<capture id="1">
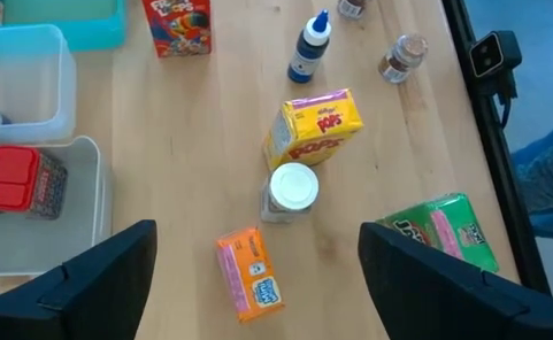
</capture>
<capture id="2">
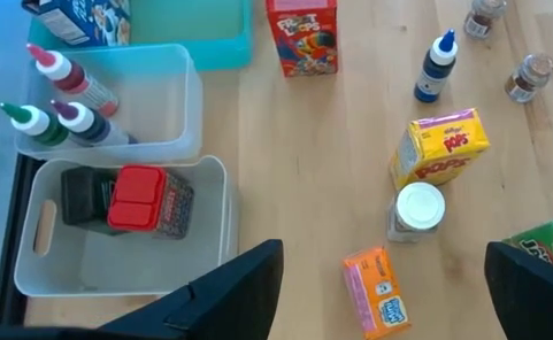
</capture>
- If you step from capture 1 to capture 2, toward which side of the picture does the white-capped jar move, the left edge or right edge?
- right edge
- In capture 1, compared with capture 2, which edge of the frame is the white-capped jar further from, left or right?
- right
